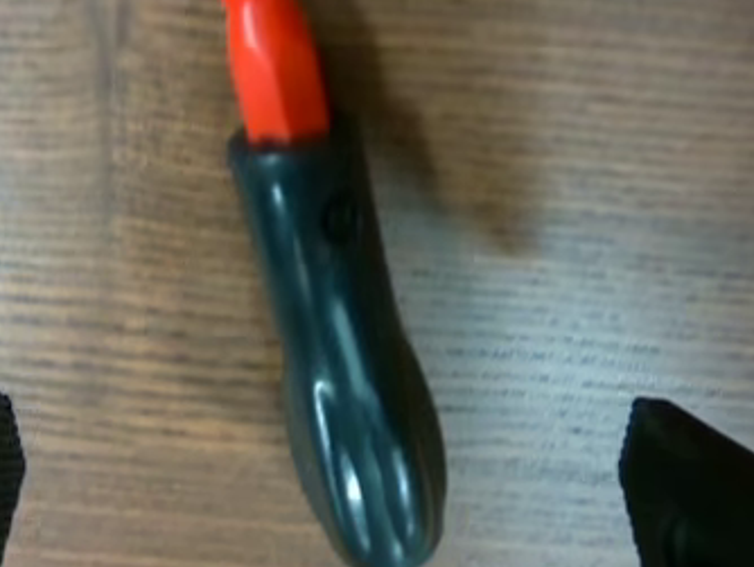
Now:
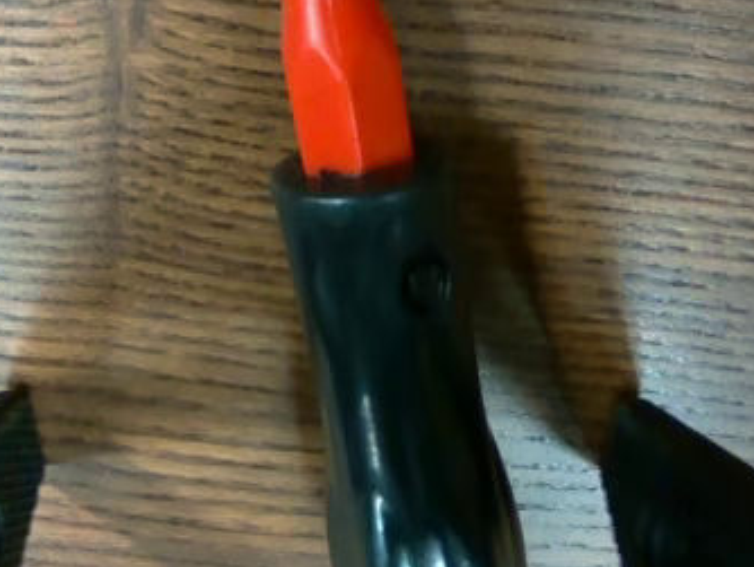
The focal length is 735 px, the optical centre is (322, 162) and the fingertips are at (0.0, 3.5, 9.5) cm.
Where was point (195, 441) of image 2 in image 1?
[181, 363]
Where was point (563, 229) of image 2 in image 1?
[459, 180]
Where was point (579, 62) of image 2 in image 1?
[461, 51]
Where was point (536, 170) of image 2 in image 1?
[435, 134]
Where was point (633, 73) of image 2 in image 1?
[504, 58]
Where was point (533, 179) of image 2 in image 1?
[434, 141]
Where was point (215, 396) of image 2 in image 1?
[195, 325]
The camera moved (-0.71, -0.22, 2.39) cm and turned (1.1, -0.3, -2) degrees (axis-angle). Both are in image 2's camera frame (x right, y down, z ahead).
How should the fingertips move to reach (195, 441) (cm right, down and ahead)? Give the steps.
In image 1: (181, 363)
Lens distortion: small
Corrected for the turn = (181, 363) rotated by (-1.1, 0.3, 2) degrees = (177, 373)
Shift in y = 373 - 441 = -68 px
Pixels from centre = 373 - 162 = 211 px
Depth = (focal length * move down - pixels from centre * move ahead) / shift = (735 * (-0.22) - 211 * 2.39) / (-68) = (-161.7 - 504.29) / (-68) = -665.99 / (-68) = 9.8 cm
Right of the camera = (x - centre x) * depth / focal length = (195 - 322) * 9.8 / 735 = -1.7 cm
Down from the camera = (y - centre y) * depth / focal length = (441 - 162) * 9.8 / 735 = 3.7 cm
From the fingertips = (right, down, depth) - fingertips = (-1.7, 3.7, 9.8) - (0.0, 3.5, 9.5) = (-1.7, 0.2, 0.3) cm
Is that point where the fingertips would close? yes
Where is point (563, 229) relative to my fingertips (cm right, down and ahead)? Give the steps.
In image 1: (459, 180)
Lens distortion: small
Corrected for the turn = (459, 180) rotated by (-1.1, 0.3, 2) degrees = (462, 199)
Shift in x = 462 - 563 = -101 px
Pixels from centre = 462 - 322 = 140 px
Depth = (focal length * move right - pixels from centre * move ahead) / shift = (735 * (-0.71) - 140 * 2.39) / (-101) = (-521.85 - 334.6) / (-101) = -856.45 / (-101) = 8.5 cm
Right of the camera = (x - centre x) * depth / focal length = (563 - 322) * 8.5 / 735 = 2.8 cm
Down from the camera = (y - centre y) * depth / focal length = (229 - 162) * 8.5 / 735 = 0.8 cm
From the fingertips = (right, down, depth) - fingertips = (2.8, 0.8, 8.5) - (0.0, 3.5, 9.5) = (2.8, -2.7, -1.0) cm
Is that point where the fingertips would close? no
